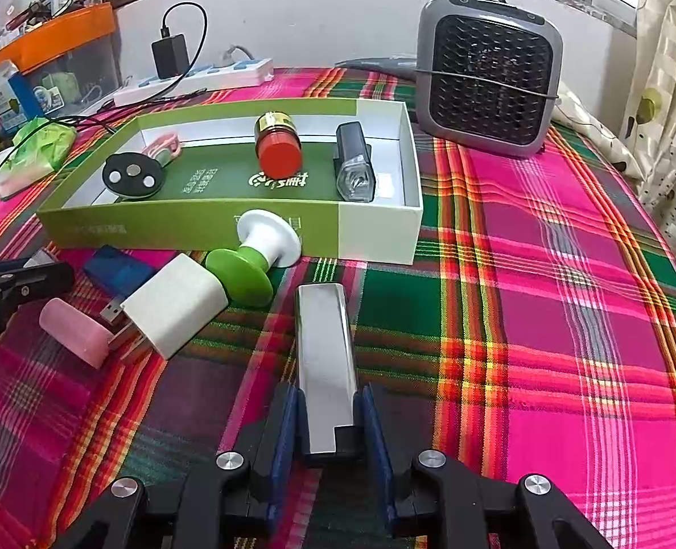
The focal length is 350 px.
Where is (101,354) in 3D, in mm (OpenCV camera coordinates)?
(-104, 33, 125)

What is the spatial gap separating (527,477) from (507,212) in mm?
182

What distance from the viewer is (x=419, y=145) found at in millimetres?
268

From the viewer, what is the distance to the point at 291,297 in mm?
159

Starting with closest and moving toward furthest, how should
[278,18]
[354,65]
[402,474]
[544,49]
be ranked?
1. [402,474]
2. [544,49]
3. [354,65]
4. [278,18]

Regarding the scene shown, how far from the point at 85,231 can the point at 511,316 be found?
0.244m

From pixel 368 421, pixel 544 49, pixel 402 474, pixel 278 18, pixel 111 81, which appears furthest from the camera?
pixel 111 81

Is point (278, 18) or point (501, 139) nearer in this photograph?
point (501, 139)

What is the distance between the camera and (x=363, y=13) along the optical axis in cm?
49.9

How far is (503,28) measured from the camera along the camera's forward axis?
0.190 metres

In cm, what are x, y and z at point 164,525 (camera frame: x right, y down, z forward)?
(-3.9, 5.5, 5.6)

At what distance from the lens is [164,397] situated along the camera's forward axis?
12.3 centimetres

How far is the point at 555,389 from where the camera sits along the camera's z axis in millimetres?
123

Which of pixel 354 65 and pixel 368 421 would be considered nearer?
pixel 368 421

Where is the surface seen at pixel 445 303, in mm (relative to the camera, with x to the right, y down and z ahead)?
(50, 13, 156)

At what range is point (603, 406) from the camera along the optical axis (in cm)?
11.5

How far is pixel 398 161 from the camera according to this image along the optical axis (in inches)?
9.62

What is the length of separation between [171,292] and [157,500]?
0.307 ft

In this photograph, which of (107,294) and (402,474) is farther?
(107,294)

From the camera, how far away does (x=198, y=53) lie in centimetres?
52.6

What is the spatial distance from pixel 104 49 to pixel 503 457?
86.2 cm

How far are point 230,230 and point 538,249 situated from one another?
0.173 meters

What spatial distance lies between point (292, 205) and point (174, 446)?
4.42 inches
